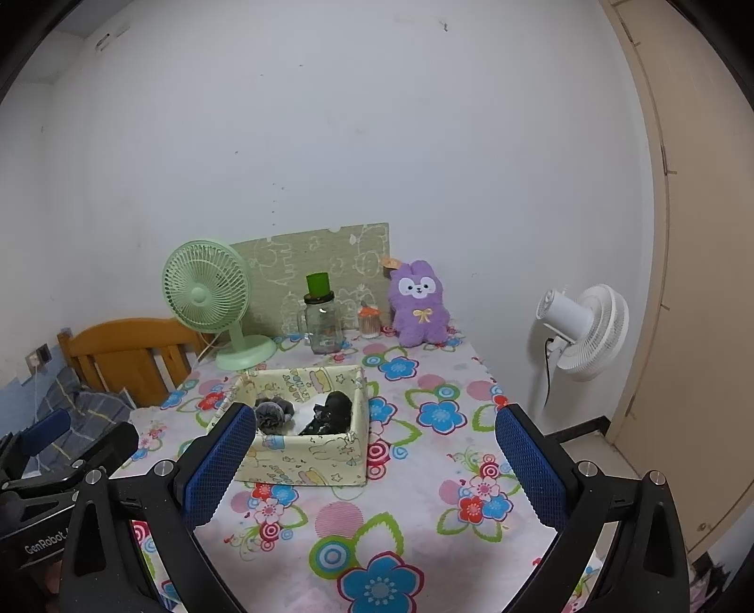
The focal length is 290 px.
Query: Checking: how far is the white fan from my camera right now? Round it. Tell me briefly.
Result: Measured from the camera, the white fan is 64 cm away.
